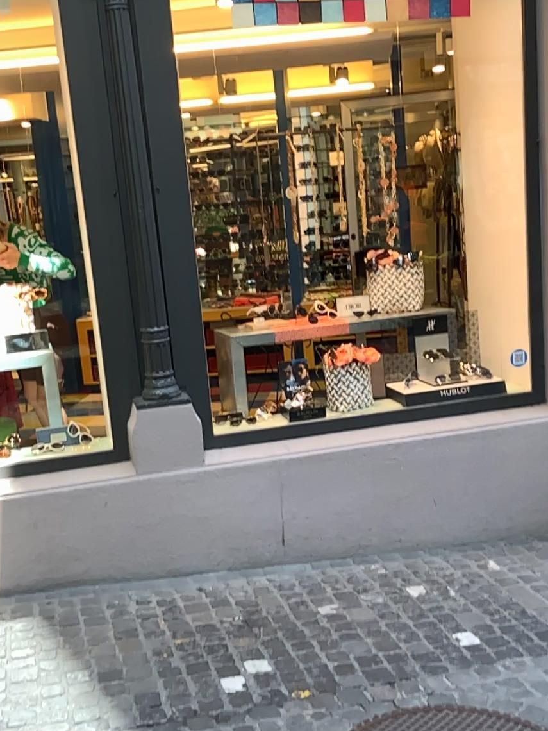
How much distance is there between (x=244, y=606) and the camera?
4.21 meters

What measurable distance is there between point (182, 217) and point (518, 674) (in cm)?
233

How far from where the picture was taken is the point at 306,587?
14.4 ft

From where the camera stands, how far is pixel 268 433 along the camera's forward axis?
474 centimetres

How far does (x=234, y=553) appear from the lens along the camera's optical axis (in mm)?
4606

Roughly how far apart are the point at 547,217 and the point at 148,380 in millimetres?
1986

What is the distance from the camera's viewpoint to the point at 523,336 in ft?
16.3

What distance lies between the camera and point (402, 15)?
465 cm

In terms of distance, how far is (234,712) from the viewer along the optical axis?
336 cm

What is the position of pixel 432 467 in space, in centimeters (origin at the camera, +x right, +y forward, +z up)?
(73, 475, -47)

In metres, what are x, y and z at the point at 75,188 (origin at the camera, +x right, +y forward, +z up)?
(-0.83, 4.36, 0.74)

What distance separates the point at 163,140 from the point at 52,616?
2025 mm

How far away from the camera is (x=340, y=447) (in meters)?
4.65

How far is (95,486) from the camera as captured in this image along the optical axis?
14.5 feet

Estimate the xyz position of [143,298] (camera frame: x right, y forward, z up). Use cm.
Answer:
(-56, 447, 29)
